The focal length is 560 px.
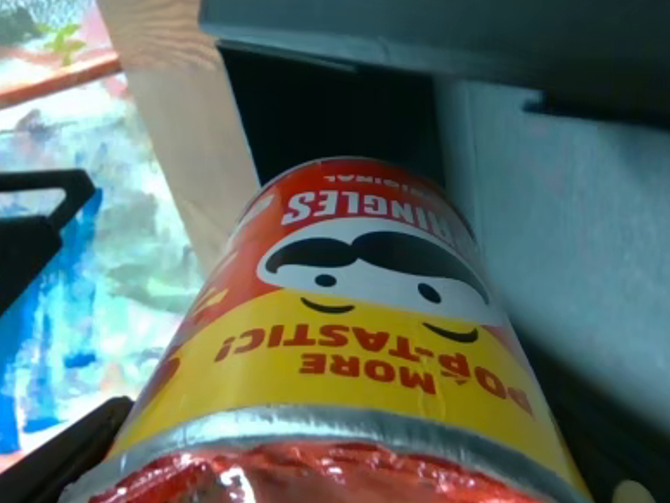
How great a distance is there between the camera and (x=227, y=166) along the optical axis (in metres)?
0.520

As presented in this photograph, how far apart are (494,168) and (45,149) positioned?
1.039 m

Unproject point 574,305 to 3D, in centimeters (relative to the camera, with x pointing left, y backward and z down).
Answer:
(-8.3, -19.5, 1.9)

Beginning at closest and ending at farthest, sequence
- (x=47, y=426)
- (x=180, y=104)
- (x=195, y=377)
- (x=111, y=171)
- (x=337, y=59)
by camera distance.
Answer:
1. (x=195, y=377)
2. (x=337, y=59)
3. (x=180, y=104)
4. (x=111, y=171)
5. (x=47, y=426)

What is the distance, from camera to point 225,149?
0.499m

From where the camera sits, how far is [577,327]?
199 millimetres

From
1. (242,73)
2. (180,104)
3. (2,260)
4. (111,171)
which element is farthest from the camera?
(111,171)

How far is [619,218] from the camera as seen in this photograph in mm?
163

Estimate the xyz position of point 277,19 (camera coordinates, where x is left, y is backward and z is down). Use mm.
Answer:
(12, -117, -49)

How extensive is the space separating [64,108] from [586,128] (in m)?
1.065

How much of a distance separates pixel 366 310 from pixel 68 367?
1.284 metres

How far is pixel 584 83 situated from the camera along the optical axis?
2.39 inches

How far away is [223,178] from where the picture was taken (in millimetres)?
547

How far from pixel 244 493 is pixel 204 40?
41.1 centimetres

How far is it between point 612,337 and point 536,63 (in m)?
0.149

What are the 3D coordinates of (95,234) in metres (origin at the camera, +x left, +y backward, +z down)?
(0.485, -1.129, -0.035)

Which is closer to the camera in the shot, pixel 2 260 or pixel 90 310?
pixel 2 260

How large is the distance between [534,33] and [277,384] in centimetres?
5.0

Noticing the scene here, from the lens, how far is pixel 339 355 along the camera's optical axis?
0.069m

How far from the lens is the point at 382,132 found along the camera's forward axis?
0.189 metres

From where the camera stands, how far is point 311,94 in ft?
0.552

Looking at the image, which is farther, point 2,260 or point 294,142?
point 2,260
